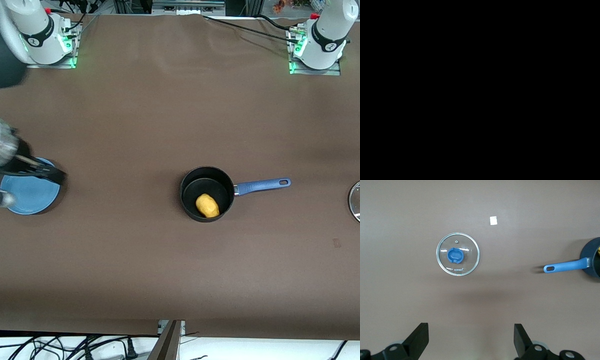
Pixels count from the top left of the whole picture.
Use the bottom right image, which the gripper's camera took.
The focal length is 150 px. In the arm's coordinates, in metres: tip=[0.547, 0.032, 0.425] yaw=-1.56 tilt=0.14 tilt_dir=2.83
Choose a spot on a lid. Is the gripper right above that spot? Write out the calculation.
Lid: at (458, 254)
Going straight down, the gripper lands at: (483, 263)
Error right in the image ≈ -0.091 m
Error up in the image ≈ 0.043 m
Image right, in the arm's axes = (cos(yaw), sin(yaw)) = (cos(-1.56), sin(-1.56)) = (0.011, -1.000)
Image up, in the arm's axes = (-sin(yaw), cos(yaw)) = (1.000, 0.011)
Move = error right · image right + error up · image up = -0.091 · (0.011, -1.000) + 0.043 · (1.000, 0.011) = (0.042, 0.091) m
New position = tip + move = (0.547, 0.032) + (0.042, 0.091) = (0.589, 0.123) m
Distance to move = √(0.042² + 0.091²) = 0.100 m
Lined up (within 0.02 m)? 0.100 ≥ 0.02, so no
